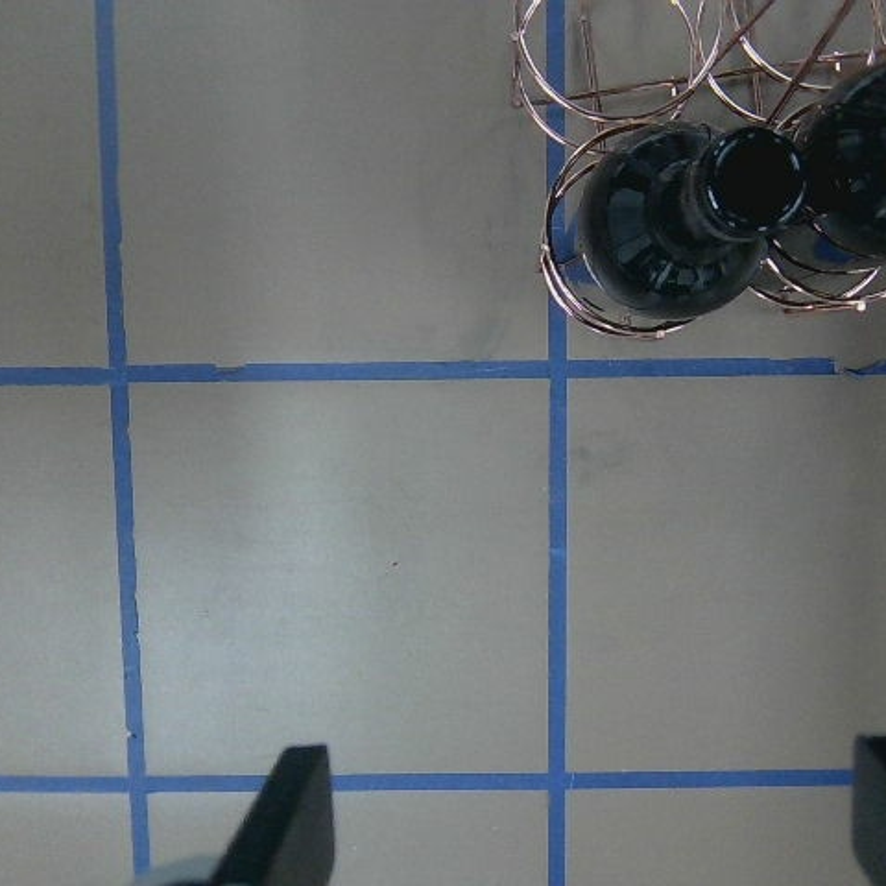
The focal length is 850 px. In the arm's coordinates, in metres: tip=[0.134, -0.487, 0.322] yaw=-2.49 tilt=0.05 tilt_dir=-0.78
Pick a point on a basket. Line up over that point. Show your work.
Basket: at (630, 76)
Going straight down, the gripper lands at: (550, 523)
Error right in the picture ≈ 0.046 m
Error up in the picture ≈ 0.244 m
Picture right, in the arm's axes = (cos(yaw), sin(yaw)) = (cos(-2.49), sin(-2.49)) = (-0.795, -0.606)
Picture up, in the arm's axes = (-sin(yaw), cos(yaw)) = (0.606, -0.795)
Move = error right × picture right + error up × picture up = 0.046 × (-0.795, -0.606) + 0.244 × (0.606, -0.795) = (0.111, -0.222) m
Target = tip + move = (0.134, -0.487) + (0.111, -0.222) = (0.245, -0.709) m
Length of the move = √(0.111² + (-0.222)²) = 0.248 m
Lined up before moving (within 0.02 m)? 0.248 ≥ 0.02, so no
